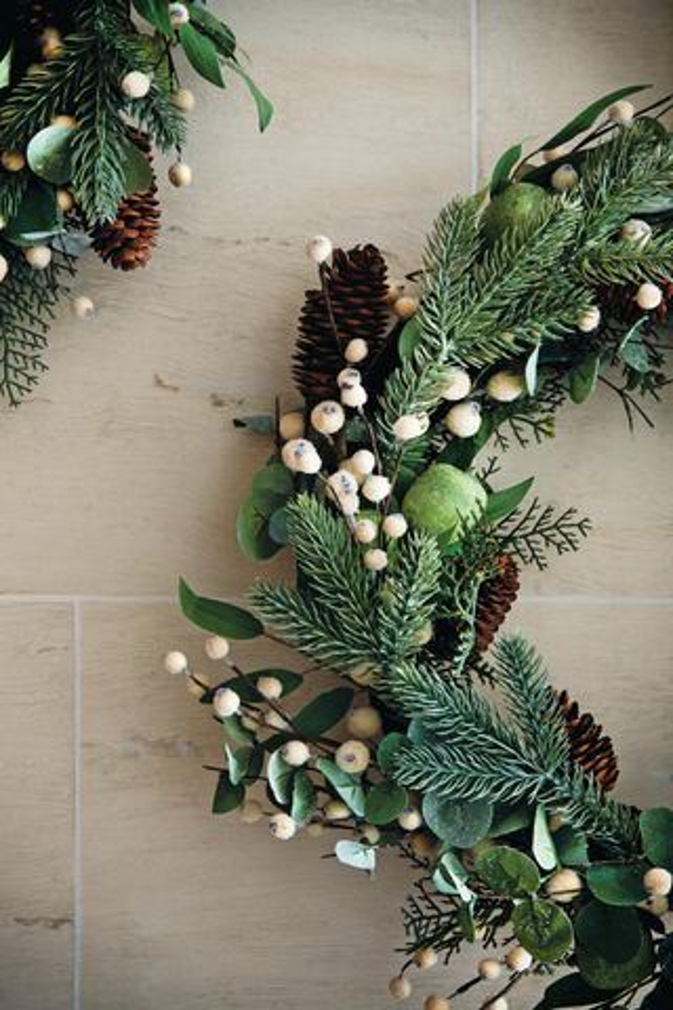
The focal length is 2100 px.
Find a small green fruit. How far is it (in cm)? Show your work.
Location: (442, 499)
Edge pixels: (404, 514), (482, 487)
Span in the image = sqrt((482 - 404)^2 + (514 - 487)^2) = 83 px
True span: about 3.4 cm
Depth = focal length * true span / span in the image = 2100 * 3.4 / 83 = 86.0 cm
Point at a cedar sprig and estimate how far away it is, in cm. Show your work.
Location: (543, 533)
Edge pixels: (501, 537), (589, 527)
Span in the image = sqrt((589 - 501)^2 + (537 - 527)^2) = 89 px
True span: about 4.0 cm
Depth = focal length * true span / span in the image = 2100 * 4.0 / 89 = 94.4 cm
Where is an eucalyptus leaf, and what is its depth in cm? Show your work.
Location: (589, 116)
Edge pixels: (543, 148), (648, 85)
Span in the image = sqrt((648 - 543)^2 + (148 - 85)^2) = 122 px
True span: about 5.3 cm
Depth = focal length * true span / span in the image = 2100 * 5.3 / 122 = 91.2 cm
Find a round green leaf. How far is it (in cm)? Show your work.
Location: (617, 971)
Edge pixels: (581, 973), (655, 960)
Span in the image = sqrt((655 - 581)^2 + (973 - 960)^2) = 75 px
True span: about 3.0 cm
Depth = focal length * true span / span in the image = 2100 * 3.0 / 75 = 84.0 cm
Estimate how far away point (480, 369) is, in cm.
91.1
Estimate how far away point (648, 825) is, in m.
0.870
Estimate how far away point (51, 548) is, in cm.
93.3
